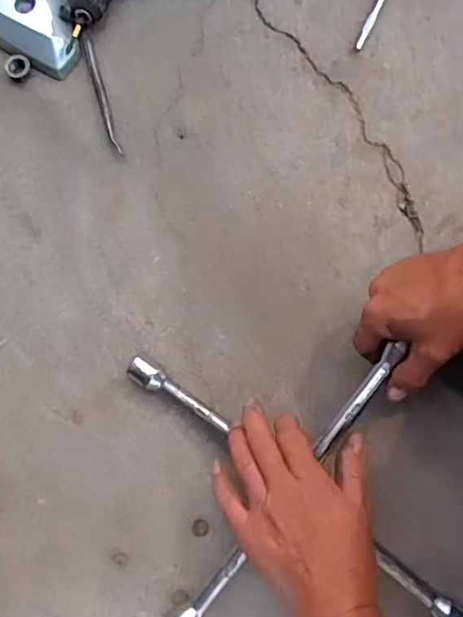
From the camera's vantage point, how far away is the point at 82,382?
50.5cm

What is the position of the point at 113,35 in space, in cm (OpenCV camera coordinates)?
(-12.6, -29.2, 53.1)

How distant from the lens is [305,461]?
41.4 centimetres

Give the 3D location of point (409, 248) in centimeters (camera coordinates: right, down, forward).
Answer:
(17.7, -6.2, 54.4)

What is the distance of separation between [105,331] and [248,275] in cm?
15.3

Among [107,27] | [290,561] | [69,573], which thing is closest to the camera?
[290,561]

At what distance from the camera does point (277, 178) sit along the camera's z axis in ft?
1.772

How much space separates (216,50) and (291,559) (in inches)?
18.81

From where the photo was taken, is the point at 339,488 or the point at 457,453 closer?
the point at 339,488

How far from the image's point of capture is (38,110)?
0.517 meters

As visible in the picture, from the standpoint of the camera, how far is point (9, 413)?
492 mm

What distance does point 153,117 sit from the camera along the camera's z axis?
0.528 metres

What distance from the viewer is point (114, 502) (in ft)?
1.640

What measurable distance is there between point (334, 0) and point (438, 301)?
36.3 cm

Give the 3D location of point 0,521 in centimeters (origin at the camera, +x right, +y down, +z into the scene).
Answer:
(-21.3, 19.5, 48.2)

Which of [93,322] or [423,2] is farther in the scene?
[423,2]

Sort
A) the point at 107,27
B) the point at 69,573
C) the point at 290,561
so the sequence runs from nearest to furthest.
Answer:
the point at 290,561 < the point at 69,573 < the point at 107,27

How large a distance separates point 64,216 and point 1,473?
0.827 ft

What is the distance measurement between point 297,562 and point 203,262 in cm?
27.3

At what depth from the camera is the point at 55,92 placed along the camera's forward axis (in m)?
0.520

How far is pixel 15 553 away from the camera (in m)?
0.481

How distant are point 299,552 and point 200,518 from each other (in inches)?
5.43
